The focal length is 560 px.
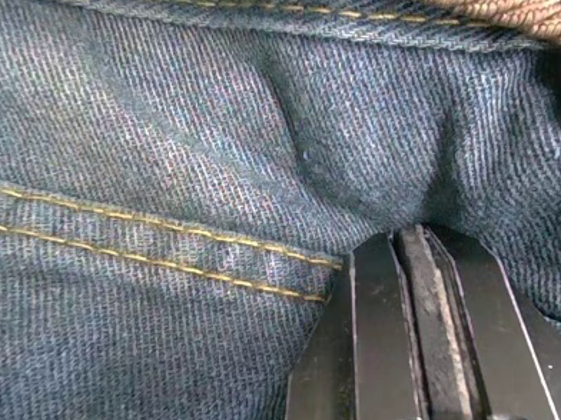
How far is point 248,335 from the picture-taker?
0.287 ft

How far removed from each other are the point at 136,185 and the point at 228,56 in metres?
0.025

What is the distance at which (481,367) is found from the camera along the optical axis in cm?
5.9

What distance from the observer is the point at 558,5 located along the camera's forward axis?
6.9 cm

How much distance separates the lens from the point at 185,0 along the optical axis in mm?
88

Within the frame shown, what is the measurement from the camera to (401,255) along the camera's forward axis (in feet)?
0.273

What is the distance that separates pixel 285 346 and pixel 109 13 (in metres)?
0.059

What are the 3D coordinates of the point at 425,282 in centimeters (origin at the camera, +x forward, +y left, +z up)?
(7.4, -2.0, -1.0)

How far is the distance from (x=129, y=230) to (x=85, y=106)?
2.0 cm

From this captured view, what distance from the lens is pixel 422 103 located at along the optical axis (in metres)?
0.083

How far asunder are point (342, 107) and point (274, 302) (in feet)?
0.104

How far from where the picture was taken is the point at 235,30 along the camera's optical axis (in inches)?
3.50

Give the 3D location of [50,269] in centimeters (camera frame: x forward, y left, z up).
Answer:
(8.7, 3.4, -0.9)

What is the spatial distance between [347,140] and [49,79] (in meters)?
0.046

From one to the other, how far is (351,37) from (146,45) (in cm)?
3.2

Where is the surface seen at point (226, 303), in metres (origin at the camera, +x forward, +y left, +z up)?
(0.087, 0.008, -0.014)

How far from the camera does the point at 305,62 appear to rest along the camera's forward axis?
0.279 ft

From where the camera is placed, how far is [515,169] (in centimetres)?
7.7
